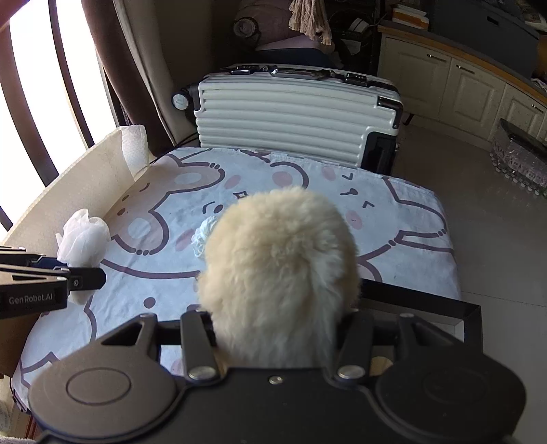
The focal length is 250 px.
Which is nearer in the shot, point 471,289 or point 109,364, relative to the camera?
point 109,364

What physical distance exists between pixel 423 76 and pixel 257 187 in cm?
112.8

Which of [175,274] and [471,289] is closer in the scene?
[175,274]

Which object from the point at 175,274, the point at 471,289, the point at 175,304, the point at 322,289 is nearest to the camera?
the point at 322,289

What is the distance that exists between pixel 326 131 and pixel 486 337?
650 mm

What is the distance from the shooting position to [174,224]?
0.460m

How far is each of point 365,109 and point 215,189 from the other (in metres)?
0.360

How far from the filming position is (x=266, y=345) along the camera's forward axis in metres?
0.083

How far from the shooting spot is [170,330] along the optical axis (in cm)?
8.6

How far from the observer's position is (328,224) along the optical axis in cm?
10.3

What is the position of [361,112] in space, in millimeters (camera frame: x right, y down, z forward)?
(172, -259, 463)

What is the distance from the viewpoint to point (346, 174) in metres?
0.539

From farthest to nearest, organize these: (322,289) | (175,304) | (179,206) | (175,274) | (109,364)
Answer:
(179,206)
(175,274)
(175,304)
(322,289)
(109,364)

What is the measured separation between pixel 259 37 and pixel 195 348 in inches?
32.31

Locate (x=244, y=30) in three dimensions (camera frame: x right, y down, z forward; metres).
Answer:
(-0.098, -0.608, 0.562)

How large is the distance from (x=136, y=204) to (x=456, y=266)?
0.683 metres

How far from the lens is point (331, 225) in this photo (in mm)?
104

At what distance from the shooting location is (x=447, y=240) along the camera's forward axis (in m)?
0.427

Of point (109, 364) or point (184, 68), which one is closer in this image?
point (109, 364)

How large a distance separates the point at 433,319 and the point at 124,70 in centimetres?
80.2

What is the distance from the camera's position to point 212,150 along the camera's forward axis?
62.1cm

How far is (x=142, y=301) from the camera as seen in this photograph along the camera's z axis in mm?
357

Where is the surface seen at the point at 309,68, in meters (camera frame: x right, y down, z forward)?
(0.080, -0.437, 0.552)
